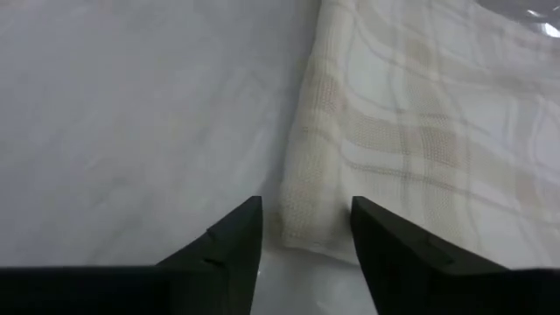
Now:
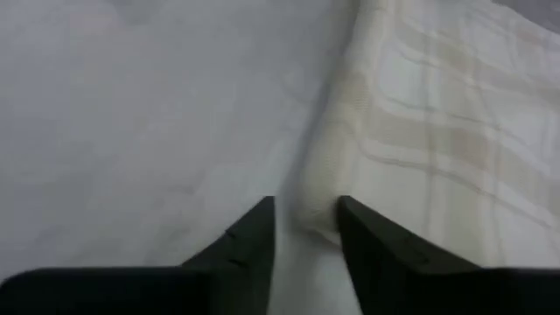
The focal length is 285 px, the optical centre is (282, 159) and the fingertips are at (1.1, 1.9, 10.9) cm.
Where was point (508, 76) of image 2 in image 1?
[469, 68]
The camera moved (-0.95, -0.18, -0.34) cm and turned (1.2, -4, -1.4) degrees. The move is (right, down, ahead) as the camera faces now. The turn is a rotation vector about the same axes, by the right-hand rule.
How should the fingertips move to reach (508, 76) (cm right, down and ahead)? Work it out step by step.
In image 1: (469, 68)
Lens distortion: small
With the camera's turn undone = (469, 68) rotated by (-1.2, 4, 1.4) degrees = (500, 75)
Parallax in x = 500 - 508 = -8 px, too small to triangulate
Depth by eye ~ 20.3 cm
Right of the camera ~ 16.4 cm
Down from the camera ~ -6.0 cm
Offset = (right, down, depth) - fingertips = (16.4, -6.0, 20.3) - (1.1, 1.9, 10.9) = (15.3, -7.9, 9.4) cm
If I closed now, would that point be between the fingertips? no
